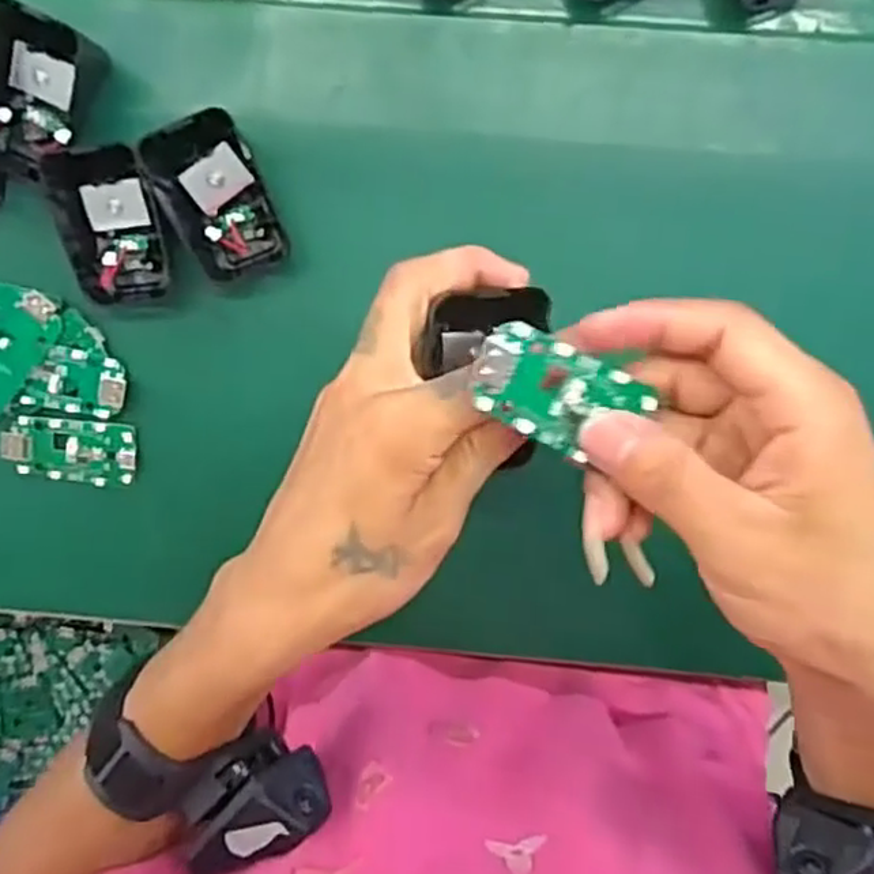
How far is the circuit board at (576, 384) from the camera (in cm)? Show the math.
Endpoints: (490, 333), (656, 412)
Physical size ≈ 5.7 cm
Apparent size = √((656 − 490)² + (412 − 333)²) = 184 px
Focal length ≈ 860 px
Distance from the camera = focal length × physical size ÷ apparent size = 860 × 5.7 ÷ 184 = 26.6 cm
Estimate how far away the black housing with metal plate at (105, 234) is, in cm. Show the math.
Endpoints: (87, 149), (137, 299)
Physical size ≈ 7.0 cm
Apparent size = √((137 − 87)² + (299 − 149)²) = 158 px
Distance from the camera = focal length × physical size ÷ apparent size = 860 × 7.0 ÷ 158 = 38.1 cm
